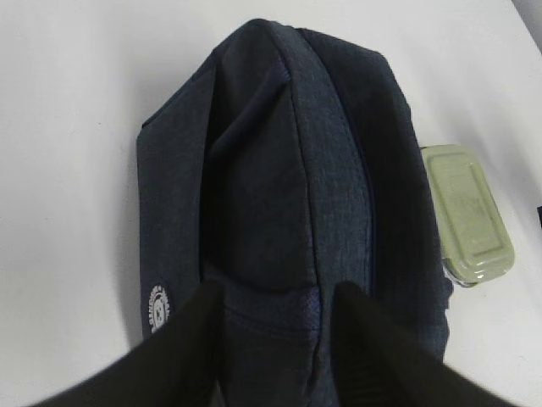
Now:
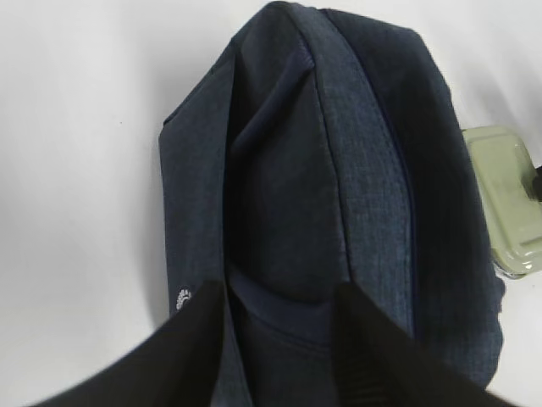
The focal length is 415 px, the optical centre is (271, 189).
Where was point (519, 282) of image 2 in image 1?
[471, 290]
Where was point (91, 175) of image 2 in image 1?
[67, 174]
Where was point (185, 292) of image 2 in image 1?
[159, 289]
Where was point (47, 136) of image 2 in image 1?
[24, 132]
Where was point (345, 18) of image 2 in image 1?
[319, 38]
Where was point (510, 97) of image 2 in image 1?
[469, 120]
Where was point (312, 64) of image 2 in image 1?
[288, 78]
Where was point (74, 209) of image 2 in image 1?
[48, 206]
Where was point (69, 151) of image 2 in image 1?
[45, 149]
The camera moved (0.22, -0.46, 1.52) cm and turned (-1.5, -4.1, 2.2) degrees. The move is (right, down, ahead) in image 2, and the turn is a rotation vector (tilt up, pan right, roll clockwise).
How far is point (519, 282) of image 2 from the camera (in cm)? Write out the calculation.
Match in image 1: (471, 290)
Lens distortion: small
With the camera's turn undone = (471, 290) rotated by (1.5, 4.1, -2.2) degrees = (511, 274)
Shift in x = 511 - 519 = -8 px, too small to triangulate
Depth ~ 43.5 cm
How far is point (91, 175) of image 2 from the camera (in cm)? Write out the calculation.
Match in image 1: (67, 174)
Lens distortion: small
With the camera's turn undone = (67, 174) rotated by (1.5, 4.1, -2.2) degrees = (102, 171)
Shift in x = 102 - 91 = 11 px
Pixels from centre = 102 - 271 = -169 px
Depth = (focal length * move right - pixels from centre * move ahead) / shift = (415 * 0.22 - (-169) * 1.52) / 11 = (91.3 - (-256.88)) / 11 = 348.18 / 11 = 31.7 cm
